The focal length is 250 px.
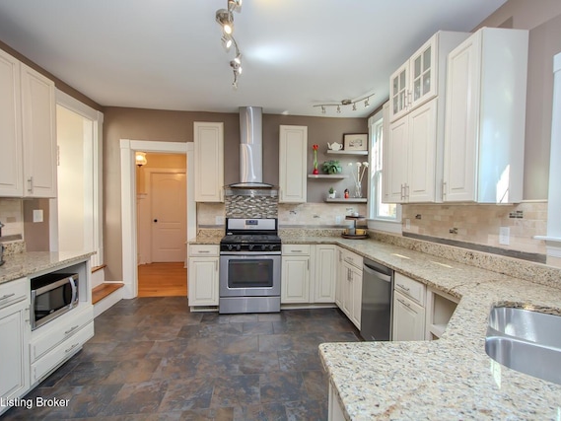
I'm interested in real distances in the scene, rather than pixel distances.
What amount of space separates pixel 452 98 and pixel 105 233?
13.2 feet

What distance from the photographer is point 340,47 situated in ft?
6.72

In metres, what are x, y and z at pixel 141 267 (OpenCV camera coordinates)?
(-2.86, 1.17, 4.97)

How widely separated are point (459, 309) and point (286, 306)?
2336 mm

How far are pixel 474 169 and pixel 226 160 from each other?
280 cm

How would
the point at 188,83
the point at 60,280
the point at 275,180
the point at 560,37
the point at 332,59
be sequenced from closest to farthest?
the point at 560,37
the point at 60,280
the point at 332,59
the point at 188,83
the point at 275,180

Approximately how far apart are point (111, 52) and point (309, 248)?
277cm

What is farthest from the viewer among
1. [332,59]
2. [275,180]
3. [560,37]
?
[275,180]

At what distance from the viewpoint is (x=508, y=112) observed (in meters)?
1.51

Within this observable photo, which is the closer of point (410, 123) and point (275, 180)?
point (410, 123)

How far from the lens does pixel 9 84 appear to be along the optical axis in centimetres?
174

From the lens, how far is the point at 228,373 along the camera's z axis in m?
1.92

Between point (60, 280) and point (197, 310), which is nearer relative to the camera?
point (60, 280)

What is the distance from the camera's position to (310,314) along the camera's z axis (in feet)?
9.85

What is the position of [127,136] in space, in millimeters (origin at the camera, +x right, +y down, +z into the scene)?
(-2085, -1006, 3297)

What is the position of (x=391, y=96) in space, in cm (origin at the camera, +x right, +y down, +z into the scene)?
(102, -106, 230)

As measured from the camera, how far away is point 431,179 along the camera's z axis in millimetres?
1811

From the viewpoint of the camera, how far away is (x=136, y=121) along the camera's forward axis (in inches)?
130

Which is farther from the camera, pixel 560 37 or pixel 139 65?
pixel 139 65

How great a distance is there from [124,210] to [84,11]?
2.26 metres

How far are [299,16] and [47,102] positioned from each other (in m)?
2.20

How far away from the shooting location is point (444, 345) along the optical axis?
0.76 meters

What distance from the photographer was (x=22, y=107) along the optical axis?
183 centimetres
